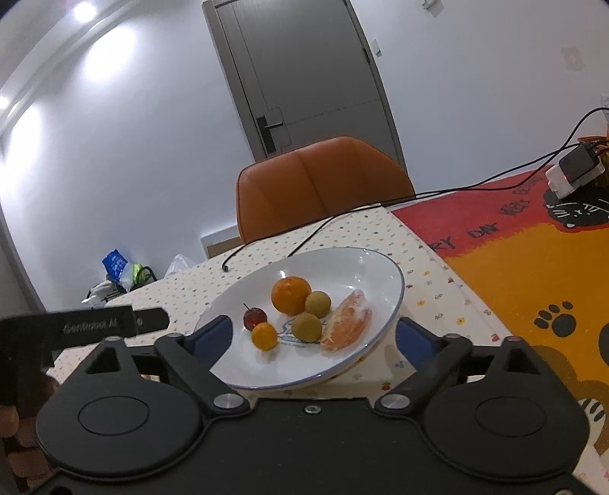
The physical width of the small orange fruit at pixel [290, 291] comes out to 37 mm.
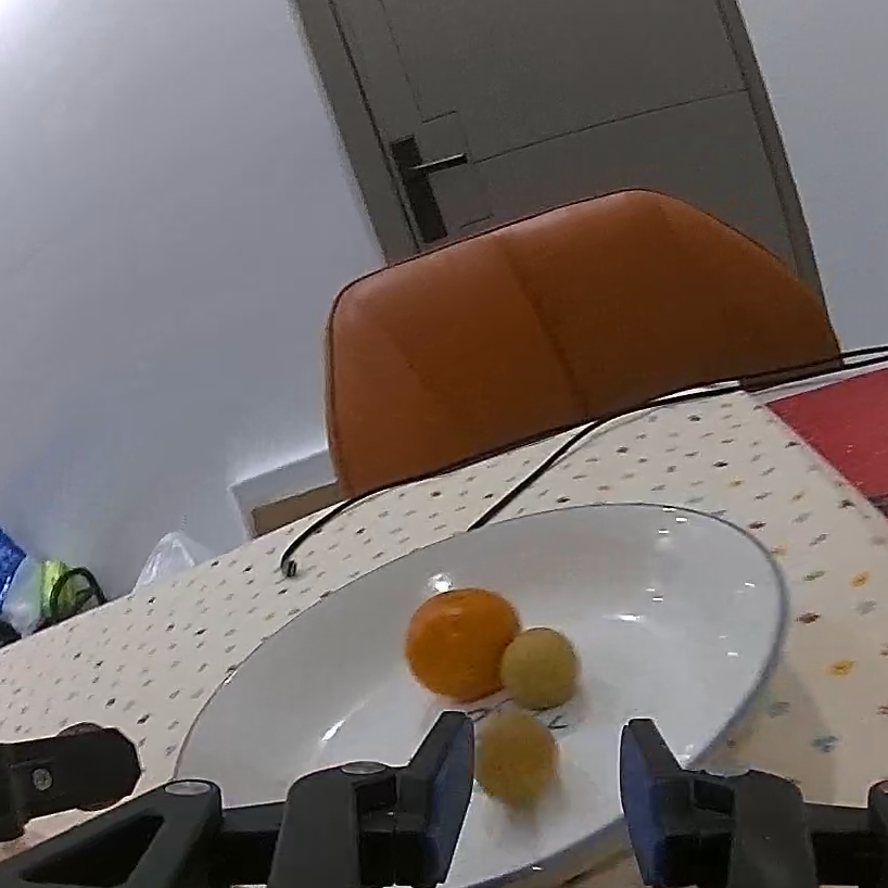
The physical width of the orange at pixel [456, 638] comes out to 36 mm.
